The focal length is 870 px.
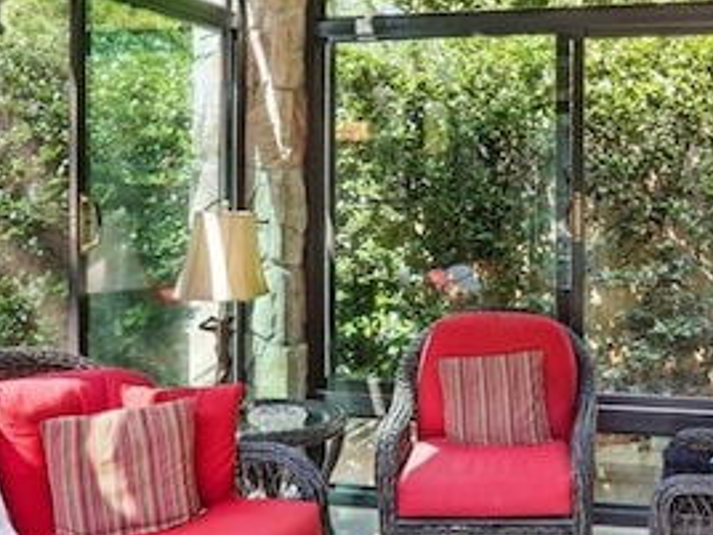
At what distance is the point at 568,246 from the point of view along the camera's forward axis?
3887 millimetres

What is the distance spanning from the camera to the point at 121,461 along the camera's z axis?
262 cm

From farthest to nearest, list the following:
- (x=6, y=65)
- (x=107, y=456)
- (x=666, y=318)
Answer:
1. (x=666, y=318)
2. (x=6, y=65)
3. (x=107, y=456)

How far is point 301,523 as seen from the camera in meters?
2.70

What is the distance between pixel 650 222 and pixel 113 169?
7.37 ft

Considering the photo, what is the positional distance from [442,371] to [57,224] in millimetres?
1490

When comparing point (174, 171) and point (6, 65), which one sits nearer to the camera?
point (6, 65)

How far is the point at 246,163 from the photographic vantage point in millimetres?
4354

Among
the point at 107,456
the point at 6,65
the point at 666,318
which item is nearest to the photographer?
the point at 107,456

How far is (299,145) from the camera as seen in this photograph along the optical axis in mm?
4356

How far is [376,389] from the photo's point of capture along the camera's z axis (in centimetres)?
437

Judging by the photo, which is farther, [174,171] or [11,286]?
[174,171]

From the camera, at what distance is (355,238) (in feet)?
14.4

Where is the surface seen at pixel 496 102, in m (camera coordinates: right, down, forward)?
(0.66, -0.78, 3.99)

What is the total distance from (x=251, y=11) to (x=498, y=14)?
3.96ft

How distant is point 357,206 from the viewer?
4.36m

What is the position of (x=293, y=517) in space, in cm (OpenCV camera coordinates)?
(-16, 73, 270)

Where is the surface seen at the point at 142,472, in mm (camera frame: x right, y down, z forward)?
(-569, 560, 2631)

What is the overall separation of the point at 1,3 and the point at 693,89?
8.81 ft

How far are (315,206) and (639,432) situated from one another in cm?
190

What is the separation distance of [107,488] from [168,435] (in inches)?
8.1

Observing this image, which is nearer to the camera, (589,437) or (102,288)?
(589,437)

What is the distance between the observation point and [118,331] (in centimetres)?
367
